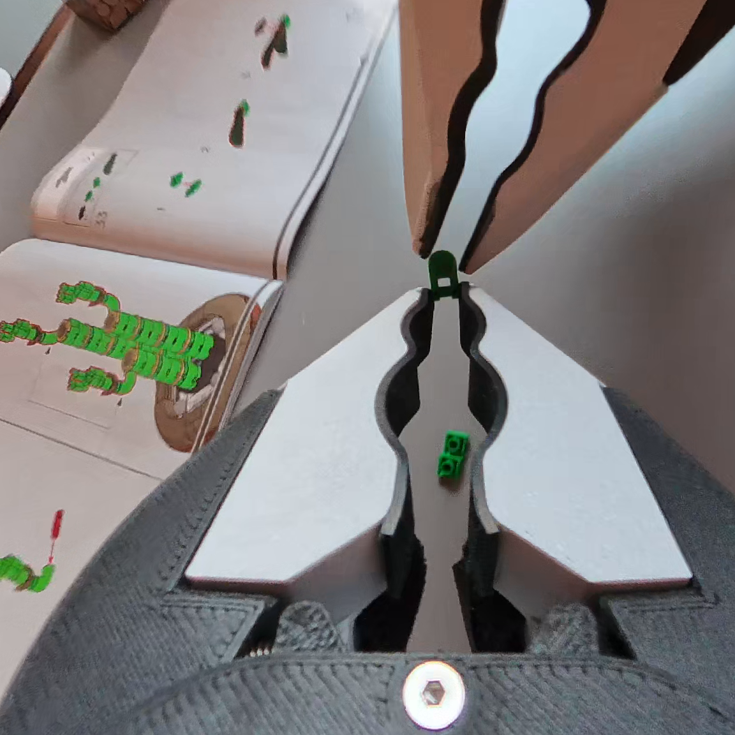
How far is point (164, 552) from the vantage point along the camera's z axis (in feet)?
0.245

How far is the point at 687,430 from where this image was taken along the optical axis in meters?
0.160

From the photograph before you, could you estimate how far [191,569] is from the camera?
0.072 m

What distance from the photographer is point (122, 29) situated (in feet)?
1.226

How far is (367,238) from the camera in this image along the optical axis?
238mm

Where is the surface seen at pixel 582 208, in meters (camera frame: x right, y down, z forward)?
(0.092, -0.067, 0.199)

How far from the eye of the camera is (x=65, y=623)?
0.227 feet

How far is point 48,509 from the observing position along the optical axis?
0.257 m

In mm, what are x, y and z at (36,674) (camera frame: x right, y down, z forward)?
(-34, 33, 65)

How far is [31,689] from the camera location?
0.209ft

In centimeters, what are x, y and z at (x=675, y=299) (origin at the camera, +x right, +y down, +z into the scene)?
(11.6, -2.6, 17.4)

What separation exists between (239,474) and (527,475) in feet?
0.144

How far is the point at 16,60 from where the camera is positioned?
410 mm
